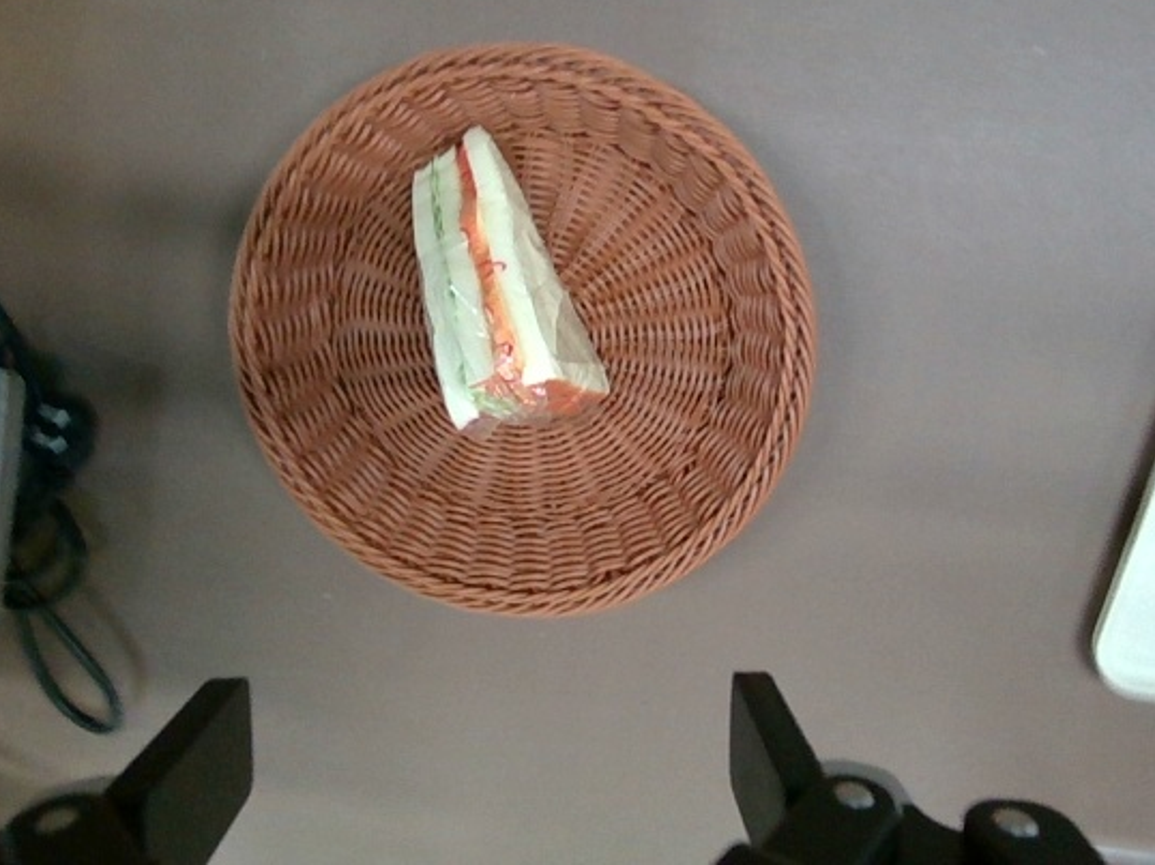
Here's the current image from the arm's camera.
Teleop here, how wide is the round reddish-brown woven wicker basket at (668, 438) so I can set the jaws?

It's about 0.291 m across.

